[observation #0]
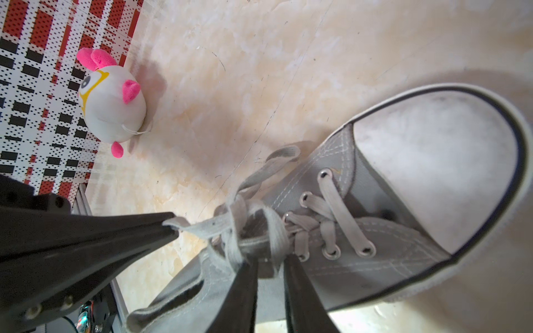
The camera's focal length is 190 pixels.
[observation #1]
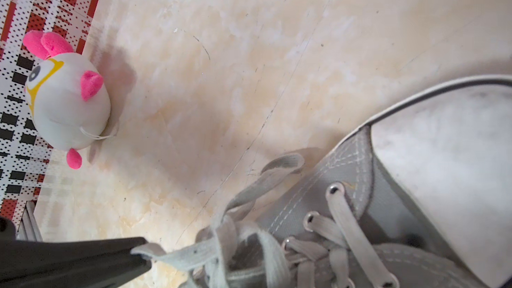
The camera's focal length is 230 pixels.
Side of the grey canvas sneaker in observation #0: right.
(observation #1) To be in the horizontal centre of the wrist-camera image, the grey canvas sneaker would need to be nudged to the left.
